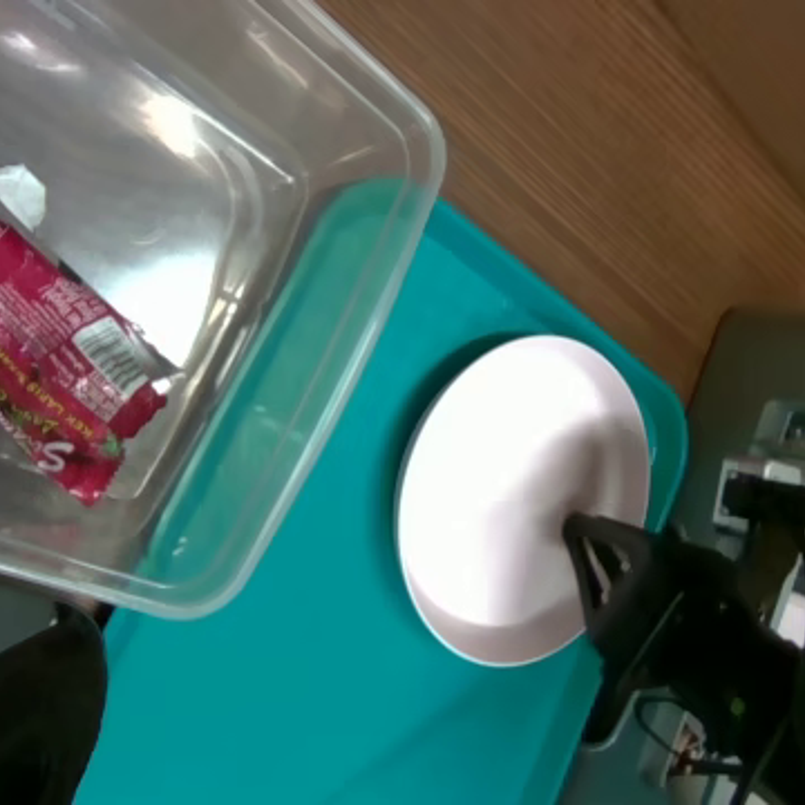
What lateral offset separates the red wrapper seen at x=57, y=354 from the gripper's fingertips?
=> left by 0.143 meters
right shift needed to reach the teal tray seen at x=296, y=701? Write 1 for yes and 0 for no.
=> 0
In the direction the gripper is pointing, how far off is the teal tray seen at x=296, y=701?
=> 0.185 meters
Point the gripper at the teal tray seen at x=296, y=701: going by the camera picture, up or down?
=> down
Determine if the end effector, advanced 0.2 meters along its pointing direction, would still be short of the red wrapper seen at x=57, y=354. Write 1 for yes and 0 for no.
=> 0
